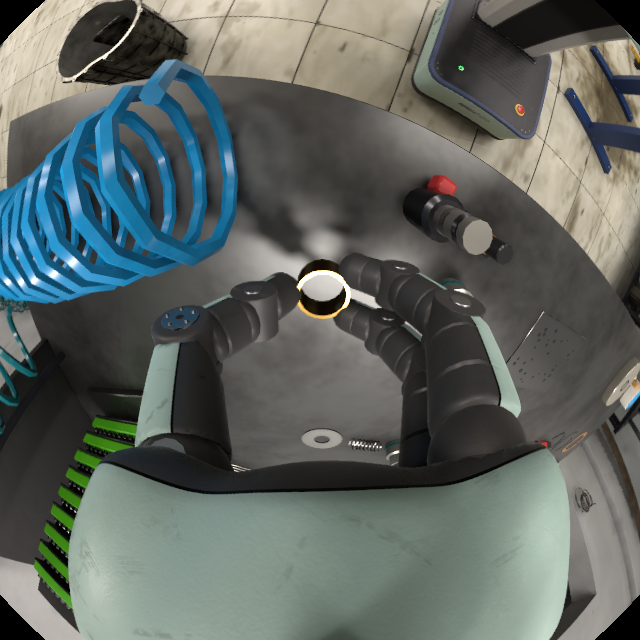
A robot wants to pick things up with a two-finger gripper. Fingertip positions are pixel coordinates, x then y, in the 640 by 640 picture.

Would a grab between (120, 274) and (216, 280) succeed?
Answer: No

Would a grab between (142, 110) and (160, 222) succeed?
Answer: No

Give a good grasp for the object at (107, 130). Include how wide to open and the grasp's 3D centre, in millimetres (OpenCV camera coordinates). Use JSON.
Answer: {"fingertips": [[125, 232], [239, 231]], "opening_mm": 64, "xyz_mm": [-66, -40, 97]}

